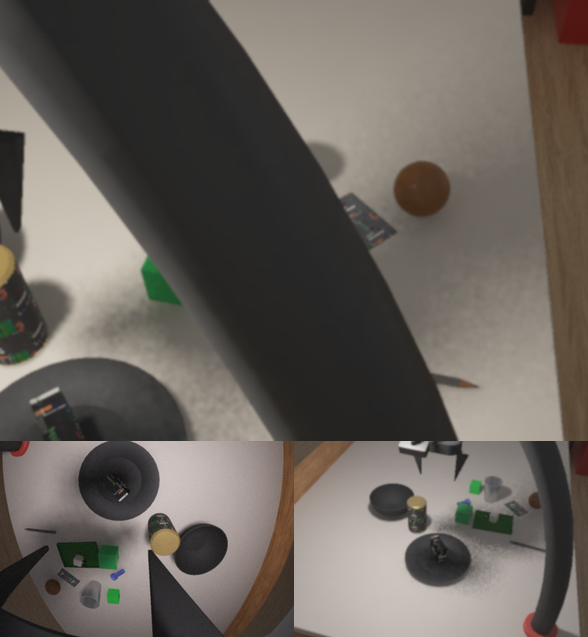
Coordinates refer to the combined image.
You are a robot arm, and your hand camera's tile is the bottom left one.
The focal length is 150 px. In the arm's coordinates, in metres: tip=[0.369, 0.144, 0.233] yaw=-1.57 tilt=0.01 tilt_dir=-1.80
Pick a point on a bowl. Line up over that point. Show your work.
Bowl: at (201, 549)
Going straight down, the gripper lands at: (123, 498)
Gap right in the picture ≈ 0.234 m
Gap up in the picture ≈ -0.174 m
Picture right, in the arm's axes = (cos(yaw), sin(yaw)) = (cos(-1.57), sin(-1.57)) = (0.001, -1.000)
Picture up, in the arm's axes = (-sin(yaw), cos(yaw)) = (1.000, 0.001)
Move = gap right × picture right + gap up × picture up = 0.234 × (0.001, -1.000) + (-0.174) × (1.000, 0.001) = (-0.174, -0.234) m
Target = tip + move = (0.369, 0.144) + (-0.174, -0.234) = (0.195, -0.090) m
Length of the move = √((-0.174)² + (-0.234)²) = 0.292 m
Lined up before moving (within 0.02 m)? 0.292 ≥ 0.02, so no
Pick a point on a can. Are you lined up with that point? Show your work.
Can: at (162, 535)
Going straight down, the gripper lands at: (123, 498)
Gap right in the picture ≈ 0.085 m
Gap up in the picture ≈ -0.066 m
Picture right, in the arm's axes = (cos(yaw), sin(yaw)) = (cos(-1.57), sin(-1.57)) = (0.001, -1.000)
Picture up, in the arm's axes = (-sin(yaw), cos(yaw)) = (1.000, 0.001)
Move = gap right × picture right + gap up × picture up = 0.085 × (0.001, -1.000) + (-0.066) × (1.000, 0.001) = (-0.066, -0.085) m
Target = tip + move = (0.369, 0.144) + (-0.066, -0.085) = (0.303, 0.059) m
Length of the move = √((-0.066)² + (-0.085)²) = 0.108 m
Lined up (within 0.02 m)? 0.108 ≥ 0.02, so no
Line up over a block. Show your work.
Block: at (108, 557)
Going straight down, the gripper lands at: (123, 498)
Gap right in the picture ≈ -0.051 m
Gap up in the picture ≈ -0.167 m
Picture right, in the arm's axes = (cos(yaw), sin(yaw)) = (cos(-1.57), sin(-1.57)) = (0.001, -1.000)
Picture up, in the arm's axes = (-sin(yaw), cos(yaw)) = (1.000, 0.001)
Move = gap right × picture right + gap up × picture up = -0.051 × (0.001, -1.000) + (-0.167) × (1.000, 0.001) = (-0.167, 0.051) m
Target = tip + move = (0.369, 0.144) + (-0.167, 0.051) = (0.202, 0.195) m
Length of the move = √((-0.167)² + 0.051²) = 0.175 m
Lined up before moving (within 0.02 m)? 0.175 ≥ 0.02, so no
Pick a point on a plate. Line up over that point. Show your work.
Plate: at (128, 470)
Going straight down, the gripper lands at: (123, 498)
Gap right in the picture ≈ 0.007 m
Gap up in the picture ≈ 0.061 m
Picture right, in the arm's axes = (cos(yaw), sin(yaw)) = (cos(-1.57), sin(-1.57)) = (0.001, -1.000)
Picture up, in the arm's axes = (-sin(yaw), cos(yaw)) = (1.000, 0.001)
Move = gap right × picture right + gap up × picture up = 0.007 × (0.001, -1.000) + 0.061 × (1.000, 0.001) = (0.061, -0.007) m
Target = tip + move = (0.369, 0.144) + (0.061, -0.007) = (0.430, 0.137) m
Length of the move = √(0.061² + (-0.007)²) = 0.061 m
Lined up before moving (within 0.02 m)? 0.061 ≥ 0.02, so no
